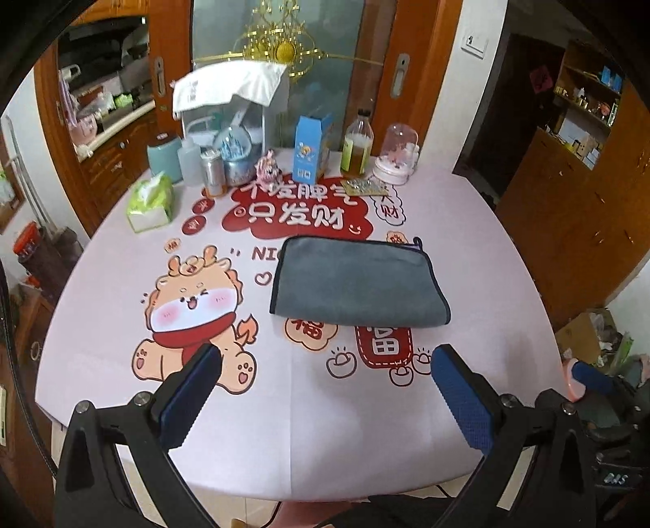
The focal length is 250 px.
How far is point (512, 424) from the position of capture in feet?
0.170

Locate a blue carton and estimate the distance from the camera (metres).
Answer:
(311, 150), 0.536 metres

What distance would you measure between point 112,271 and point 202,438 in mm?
384

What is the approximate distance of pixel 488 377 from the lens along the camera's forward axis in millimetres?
345

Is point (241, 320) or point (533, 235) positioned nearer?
point (241, 320)

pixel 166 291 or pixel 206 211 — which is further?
pixel 206 211

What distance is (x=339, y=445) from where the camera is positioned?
27.4cm

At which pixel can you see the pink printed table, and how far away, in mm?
[325, 414], 299 mm

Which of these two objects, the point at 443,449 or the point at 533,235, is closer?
the point at 443,449

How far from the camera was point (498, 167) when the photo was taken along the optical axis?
2.323m

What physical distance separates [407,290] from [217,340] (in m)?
0.326

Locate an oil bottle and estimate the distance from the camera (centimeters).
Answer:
(358, 148), 57.6 centimeters

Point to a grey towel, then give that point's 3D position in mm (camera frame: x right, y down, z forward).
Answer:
(358, 282), at (59, 13, 426)

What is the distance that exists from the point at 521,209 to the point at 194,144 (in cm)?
240.8

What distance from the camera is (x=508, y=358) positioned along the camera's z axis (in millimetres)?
367

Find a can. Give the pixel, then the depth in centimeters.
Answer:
[213, 173], 49.2 centimeters

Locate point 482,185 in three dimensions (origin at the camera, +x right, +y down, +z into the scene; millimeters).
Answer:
(1920, -1091, 2445)

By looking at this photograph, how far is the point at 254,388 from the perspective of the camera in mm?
311

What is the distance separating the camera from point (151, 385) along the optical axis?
28.2 centimetres

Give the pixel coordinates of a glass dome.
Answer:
(398, 154)

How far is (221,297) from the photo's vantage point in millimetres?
390

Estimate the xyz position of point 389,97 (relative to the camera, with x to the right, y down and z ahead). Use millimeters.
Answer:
(210, -564, 626)

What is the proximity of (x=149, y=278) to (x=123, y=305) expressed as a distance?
0.245 feet
